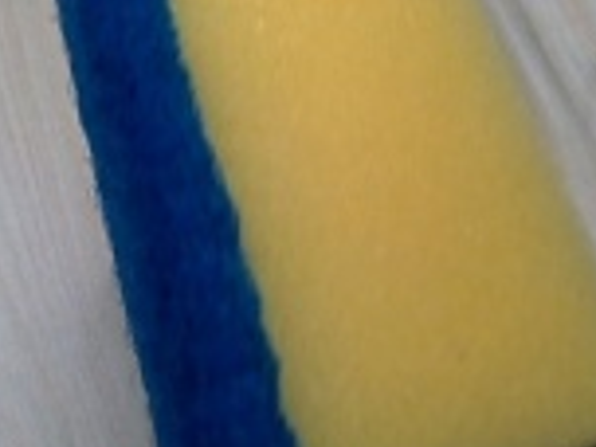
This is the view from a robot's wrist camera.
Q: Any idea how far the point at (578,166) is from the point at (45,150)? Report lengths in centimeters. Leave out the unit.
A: 11.8
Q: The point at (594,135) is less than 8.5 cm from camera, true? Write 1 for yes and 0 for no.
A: 0
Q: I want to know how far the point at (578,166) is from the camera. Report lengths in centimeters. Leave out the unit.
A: 19.7
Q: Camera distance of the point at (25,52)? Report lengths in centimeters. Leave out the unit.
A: 19.8
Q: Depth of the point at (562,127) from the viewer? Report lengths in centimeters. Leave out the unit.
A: 20.1
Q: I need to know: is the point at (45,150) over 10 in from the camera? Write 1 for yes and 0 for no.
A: 0
